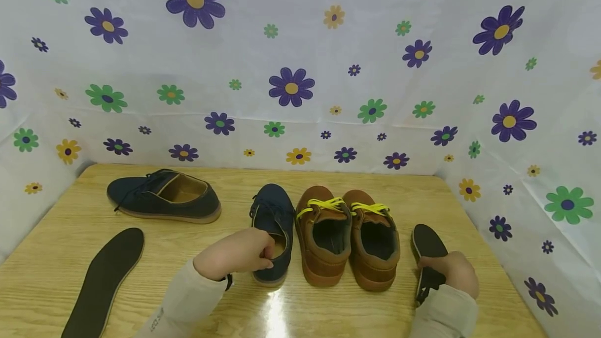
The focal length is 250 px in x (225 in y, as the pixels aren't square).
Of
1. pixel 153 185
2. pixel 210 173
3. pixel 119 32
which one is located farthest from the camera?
pixel 210 173

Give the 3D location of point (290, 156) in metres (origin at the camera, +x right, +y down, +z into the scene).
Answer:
(-0.027, -0.038, 0.689)

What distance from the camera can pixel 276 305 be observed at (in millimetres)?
455

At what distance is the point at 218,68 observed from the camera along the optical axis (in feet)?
1.68

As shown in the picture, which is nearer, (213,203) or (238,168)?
(213,203)

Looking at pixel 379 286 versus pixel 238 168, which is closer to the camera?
pixel 379 286

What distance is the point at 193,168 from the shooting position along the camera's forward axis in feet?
2.32

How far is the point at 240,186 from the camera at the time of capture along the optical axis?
65.8 centimetres

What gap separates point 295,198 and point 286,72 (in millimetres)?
325

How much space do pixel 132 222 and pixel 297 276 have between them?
1.235 feet

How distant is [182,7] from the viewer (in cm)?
43.1

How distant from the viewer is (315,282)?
473 millimetres

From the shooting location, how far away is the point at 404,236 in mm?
584

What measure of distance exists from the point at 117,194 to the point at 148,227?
10.4cm

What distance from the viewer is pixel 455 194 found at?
704mm

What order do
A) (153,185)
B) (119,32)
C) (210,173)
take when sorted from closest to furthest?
(119,32), (153,185), (210,173)

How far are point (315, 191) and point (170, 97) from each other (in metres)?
0.40

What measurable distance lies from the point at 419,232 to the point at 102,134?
0.80 meters

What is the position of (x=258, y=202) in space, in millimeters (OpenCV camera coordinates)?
(-89, 78, 533)

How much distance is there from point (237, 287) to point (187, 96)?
445mm

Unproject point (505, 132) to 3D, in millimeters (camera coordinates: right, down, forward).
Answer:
(447, -87, 540)

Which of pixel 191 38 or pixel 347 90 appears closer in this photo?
pixel 191 38

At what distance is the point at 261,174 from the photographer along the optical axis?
2.305ft
